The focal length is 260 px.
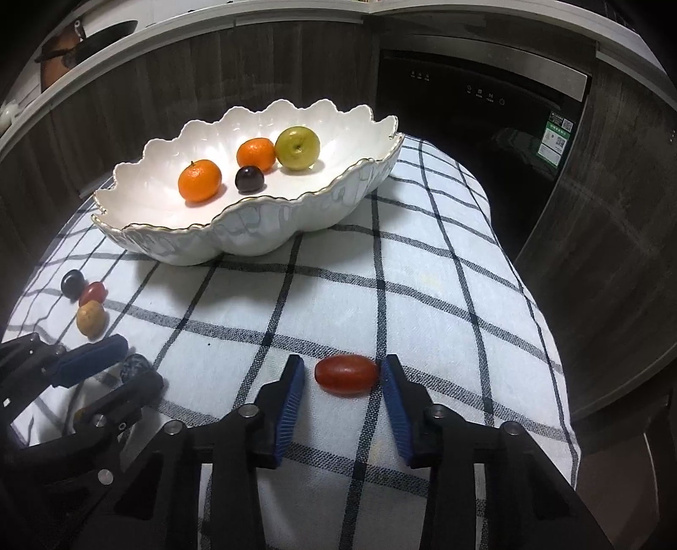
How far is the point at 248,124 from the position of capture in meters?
0.272

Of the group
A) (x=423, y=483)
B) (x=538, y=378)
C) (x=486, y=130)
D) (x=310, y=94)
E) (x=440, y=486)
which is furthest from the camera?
(x=310, y=94)

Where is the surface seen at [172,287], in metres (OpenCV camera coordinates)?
(-0.122, -0.003, 0.160)

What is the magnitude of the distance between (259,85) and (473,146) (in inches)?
22.33

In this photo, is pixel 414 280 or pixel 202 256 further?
pixel 414 280

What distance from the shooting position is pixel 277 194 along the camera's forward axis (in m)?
0.221

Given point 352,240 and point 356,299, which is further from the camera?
point 352,240

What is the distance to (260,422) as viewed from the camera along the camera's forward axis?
7.4cm

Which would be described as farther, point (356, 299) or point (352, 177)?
point (356, 299)

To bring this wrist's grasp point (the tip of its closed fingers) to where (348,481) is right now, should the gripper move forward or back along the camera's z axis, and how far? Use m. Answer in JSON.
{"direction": "back", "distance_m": 0.039}

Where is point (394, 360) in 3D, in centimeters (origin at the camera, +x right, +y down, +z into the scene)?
(2.4, 3.2, 11.6)

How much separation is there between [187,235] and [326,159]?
19.6 centimetres

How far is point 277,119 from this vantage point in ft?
0.902

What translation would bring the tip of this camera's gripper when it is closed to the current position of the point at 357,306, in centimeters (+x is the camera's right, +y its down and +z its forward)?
(0.8, -2.8, 2.2)

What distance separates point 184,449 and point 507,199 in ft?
1.733

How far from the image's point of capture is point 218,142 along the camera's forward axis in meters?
0.265

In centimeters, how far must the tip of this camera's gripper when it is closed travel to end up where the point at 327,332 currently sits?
2.0

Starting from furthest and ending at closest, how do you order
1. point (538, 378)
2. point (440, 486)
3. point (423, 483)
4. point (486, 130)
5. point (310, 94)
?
point (310, 94) → point (486, 130) → point (538, 378) → point (423, 483) → point (440, 486)

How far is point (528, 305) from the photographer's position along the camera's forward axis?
0.150 m

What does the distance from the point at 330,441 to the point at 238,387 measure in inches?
2.09

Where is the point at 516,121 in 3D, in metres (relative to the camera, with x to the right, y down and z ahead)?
(0.290, -0.285, 0.292)

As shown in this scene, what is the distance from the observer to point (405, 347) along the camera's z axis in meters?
0.133

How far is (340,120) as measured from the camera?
252 millimetres

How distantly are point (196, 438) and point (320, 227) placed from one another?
13.9cm

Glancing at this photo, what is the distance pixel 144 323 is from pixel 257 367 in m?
0.092

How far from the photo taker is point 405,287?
0.159 meters

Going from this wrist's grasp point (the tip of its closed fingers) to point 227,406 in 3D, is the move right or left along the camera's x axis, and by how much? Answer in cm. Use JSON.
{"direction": "left", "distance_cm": 5.7}
